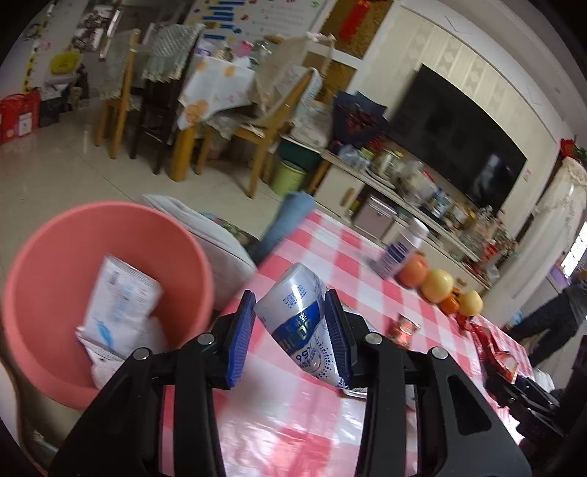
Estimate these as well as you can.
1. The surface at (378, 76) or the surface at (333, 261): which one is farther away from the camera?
The surface at (378, 76), I'd say.
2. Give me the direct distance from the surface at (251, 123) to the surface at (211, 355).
Just about 135.8 cm.
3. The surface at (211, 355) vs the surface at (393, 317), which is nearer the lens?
The surface at (211, 355) is the nearer one.
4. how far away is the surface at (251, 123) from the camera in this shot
The surface at (251, 123) sits about 119.8 cm away.
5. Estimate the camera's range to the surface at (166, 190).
The depth is 113.0 cm.
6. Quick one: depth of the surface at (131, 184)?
I'd estimate 103.2 cm.
